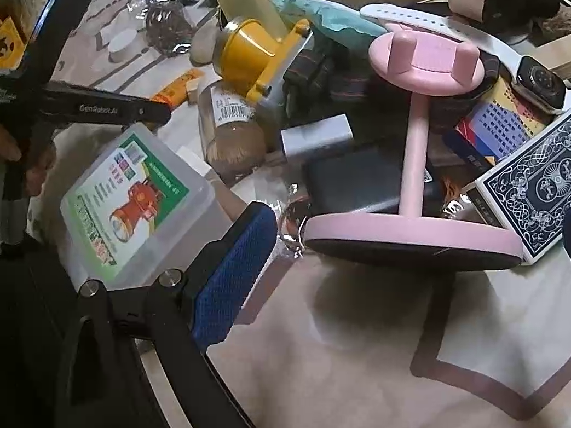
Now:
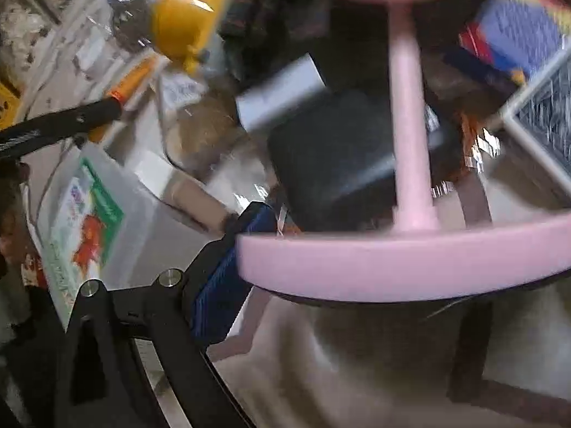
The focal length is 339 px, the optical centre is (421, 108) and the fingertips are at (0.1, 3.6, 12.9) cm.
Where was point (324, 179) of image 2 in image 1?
[344, 202]
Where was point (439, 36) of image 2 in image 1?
[443, 122]
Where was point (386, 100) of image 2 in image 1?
[397, 157]
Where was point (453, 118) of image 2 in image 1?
[441, 179]
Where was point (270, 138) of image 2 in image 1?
[305, 164]
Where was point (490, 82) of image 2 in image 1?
[471, 160]
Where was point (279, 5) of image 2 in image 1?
[332, 69]
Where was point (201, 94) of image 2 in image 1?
[248, 116]
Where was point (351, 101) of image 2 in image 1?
[371, 153]
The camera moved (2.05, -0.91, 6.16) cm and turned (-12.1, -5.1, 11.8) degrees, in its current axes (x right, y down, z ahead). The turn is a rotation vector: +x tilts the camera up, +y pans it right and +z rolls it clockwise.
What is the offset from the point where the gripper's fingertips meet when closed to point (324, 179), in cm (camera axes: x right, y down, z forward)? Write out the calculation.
Same point in image 1: (344, 202)
Lens distortion: small
With the camera's turn undone = (344, 202) rotated by (12.1, 5.1, -11.8) degrees = (390, 138)
Parallax in x = 390 - 324 = 66 px
Pixels from centre = 390 - 421 = -31 px
Depth = (focal length * move right - pixels from centre * move ahead) / parallax = (339 * 2.05 - (-31) * 6.16) / 66 = (694.95 - (-190.96)) / 66 = 885.91 / 66 = 13.4 cm
Right of the camera ~ -4.0 cm
Down from the camera ~ 2.9 cm
Offset = (right, down, depth) - fingertips = (-4.0, 2.9, 13.4) - (0.1, 3.6, 12.9) = (-4.1, -0.7, 0.5) cm
Would the fingertips close on that exact spot? maybe
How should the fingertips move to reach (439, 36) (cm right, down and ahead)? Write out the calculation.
Same point in image 1: (443, 122)
Lens distortion: small
With the camera's turn undone = (443, 122) rotated by (12.1, 5.1, -11.8) degrees = (469, 42)
Parallax in x = 469 - 439 = 30 px
Pixels from centre = 469 - 421 = 48 px
Depth = (focal length * move right - pixels from centre * move ahead) / parallax = (339 * 2.05 - 48 * 6.16) / 30 = (694.95 - 295.68) / 30 = 399.27 / 30 = 13.3 cm
Right of the camera = (x - centre x) * depth / focal length = (439 - 421) * 13.3 / 339 = 0.7 cm
Down from the camera = (y - centre y) * depth / focal length = (36 - 108) * 13.3 / 339 = -2.8 cm
Offset = (right, down, depth) - fingertips = (0.7, -2.8, 13.3) - (0.1, 3.6, 12.9) = (0.6, -6.4, 0.4) cm
Would the fingertips close on that exact spot? no
